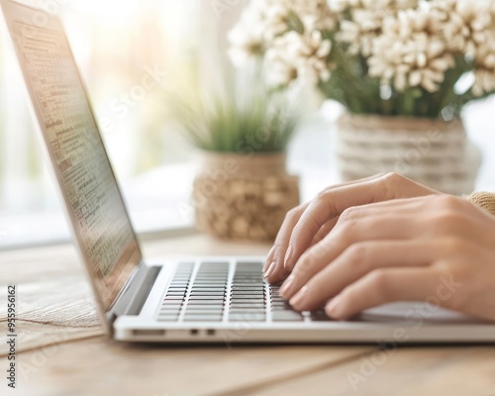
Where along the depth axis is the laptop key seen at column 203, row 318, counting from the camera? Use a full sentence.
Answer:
From the look of it, the laptop key seen at column 203, row 318 is 70.4 cm from the camera.
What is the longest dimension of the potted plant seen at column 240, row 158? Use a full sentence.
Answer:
Physically, the potted plant seen at column 240, row 158 is about 16.1 cm in length.
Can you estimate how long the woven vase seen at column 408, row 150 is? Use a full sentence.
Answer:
The object referred to as the woven vase seen at column 408, row 150 is roughly 14.2 cm long.
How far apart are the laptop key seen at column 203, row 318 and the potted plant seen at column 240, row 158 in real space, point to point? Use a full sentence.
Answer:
Measured in 3D, the distance from the laptop key seen at column 203, row 318 to the potted plant seen at column 240, row 158 is 42.8 cm.
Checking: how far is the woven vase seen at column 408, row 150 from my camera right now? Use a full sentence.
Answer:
The woven vase seen at column 408, row 150 has a depth from the camera of 104.9 cm.
